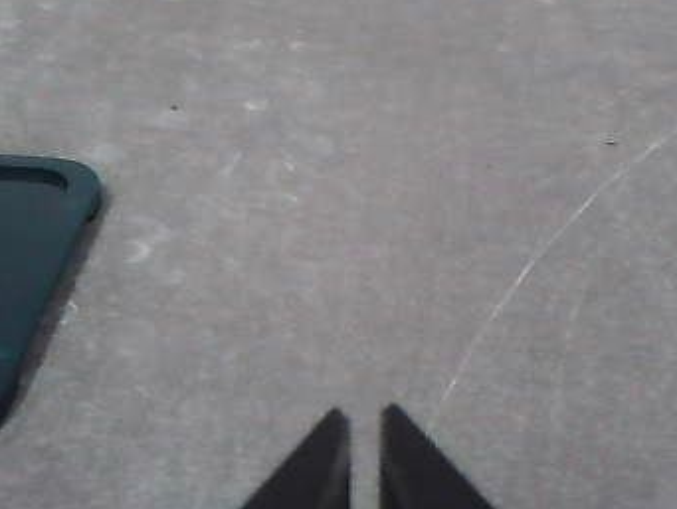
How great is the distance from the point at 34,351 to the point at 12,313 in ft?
0.06

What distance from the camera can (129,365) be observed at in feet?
0.98

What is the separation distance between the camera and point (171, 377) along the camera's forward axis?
295 mm

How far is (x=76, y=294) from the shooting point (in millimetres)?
325

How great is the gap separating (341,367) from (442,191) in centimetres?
12.8

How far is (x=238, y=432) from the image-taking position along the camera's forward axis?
27.7cm

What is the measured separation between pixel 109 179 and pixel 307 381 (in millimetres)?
150

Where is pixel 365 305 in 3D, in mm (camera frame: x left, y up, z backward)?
(-10, -19, -333)

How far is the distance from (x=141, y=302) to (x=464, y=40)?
12.44 inches

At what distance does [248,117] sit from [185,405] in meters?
0.20

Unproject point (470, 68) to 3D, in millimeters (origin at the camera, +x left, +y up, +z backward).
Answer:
(-78, 110, -522)

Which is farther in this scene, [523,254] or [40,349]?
[523,254]

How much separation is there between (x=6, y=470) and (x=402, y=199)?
203 mm

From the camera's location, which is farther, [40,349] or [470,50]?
[470,50]

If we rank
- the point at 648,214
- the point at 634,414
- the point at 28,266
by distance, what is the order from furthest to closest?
the point at 648,214 → the point at 28,266 → the point at 634,414

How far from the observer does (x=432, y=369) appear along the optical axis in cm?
30.7

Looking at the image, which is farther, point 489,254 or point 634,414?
point 489,254

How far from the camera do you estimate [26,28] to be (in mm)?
516

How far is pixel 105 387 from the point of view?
289 mm

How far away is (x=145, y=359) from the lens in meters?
0.30

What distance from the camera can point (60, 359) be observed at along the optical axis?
29.8 cm

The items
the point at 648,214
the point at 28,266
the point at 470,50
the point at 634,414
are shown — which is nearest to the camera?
the point at 634,414

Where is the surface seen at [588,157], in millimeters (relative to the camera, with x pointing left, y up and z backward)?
(-125, 48, -441)
